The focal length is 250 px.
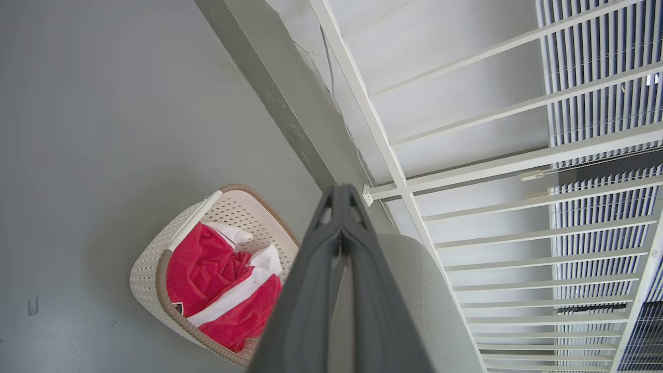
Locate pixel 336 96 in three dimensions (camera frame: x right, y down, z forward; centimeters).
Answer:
(2.7, -32.7, 102.8)

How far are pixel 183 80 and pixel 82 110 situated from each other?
207mm

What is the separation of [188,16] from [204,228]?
501 mm

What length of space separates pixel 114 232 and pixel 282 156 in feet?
1.50

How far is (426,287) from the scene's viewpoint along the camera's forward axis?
0.61 m

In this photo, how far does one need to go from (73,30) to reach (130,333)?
0.48 metres

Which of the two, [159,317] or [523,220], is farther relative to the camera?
[523,220]

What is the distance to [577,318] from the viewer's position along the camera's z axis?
112.0 cm

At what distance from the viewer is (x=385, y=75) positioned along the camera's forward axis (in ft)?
3.12

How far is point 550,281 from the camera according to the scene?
43.27 inches

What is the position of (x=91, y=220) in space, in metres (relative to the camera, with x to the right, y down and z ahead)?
(-0.342, 0.064, 0.346)

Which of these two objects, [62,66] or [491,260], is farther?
[491,260]

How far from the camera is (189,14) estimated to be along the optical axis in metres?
0.58

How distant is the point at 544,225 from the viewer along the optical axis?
1.00 meters

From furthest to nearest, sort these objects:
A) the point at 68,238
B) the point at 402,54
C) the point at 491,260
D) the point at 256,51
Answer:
the point at 491,260 > the point at 402,54 > the point at 256,51 > the point at 68,238

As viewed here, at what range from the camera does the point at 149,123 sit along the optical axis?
45.0 centimetres

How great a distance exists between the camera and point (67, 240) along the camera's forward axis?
0.32 meters

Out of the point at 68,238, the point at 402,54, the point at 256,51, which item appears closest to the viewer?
the point at 68,238

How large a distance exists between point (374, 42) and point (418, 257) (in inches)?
28.69

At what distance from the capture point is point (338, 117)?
102.0 cm

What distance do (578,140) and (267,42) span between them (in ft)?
3.21

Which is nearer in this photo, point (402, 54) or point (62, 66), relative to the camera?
point (62, 66)

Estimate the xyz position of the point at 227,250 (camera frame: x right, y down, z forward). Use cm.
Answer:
(-18.4, 13.3, 44.6)
